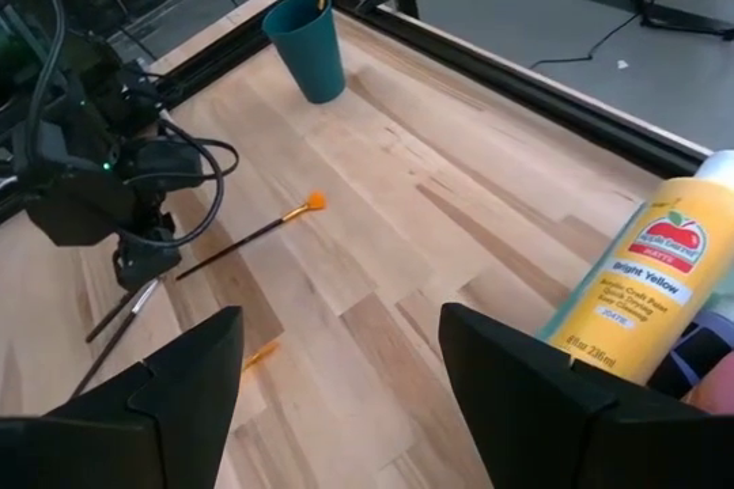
In a mirrored copy of this image, which would be further right, the yellow bottle @ (644, 296) or the dark teal cup?
A: the dark teal cup
B: the yellow bottle
=> A: the dark teal cup
With two side-by-side cameras at this spot, which would have the bigger pixel offset between views: the yellow bottle @ (644, 296) or the dark teal cup?
A: the yellow bottle
B: the dark teal cup
=> A: the yellow bottle
If this photo were flipped upside down, would the dark teal cup appear above the yellow bottle @ (644, 296)?
A: no
B: yes
=> A: no
If this photo were flipped horizontally, which side would the yellow bottle @ (644, 296) be on, right or left?
A: right
B: left
=> B: left
In a Cartesian frame with y pointing up over the image, would subtracting the y of the yellow bottle @ (644, 296) from the y of the dark teal cup give a positive or negative number?
A: positive
B: negative
=> A: positive
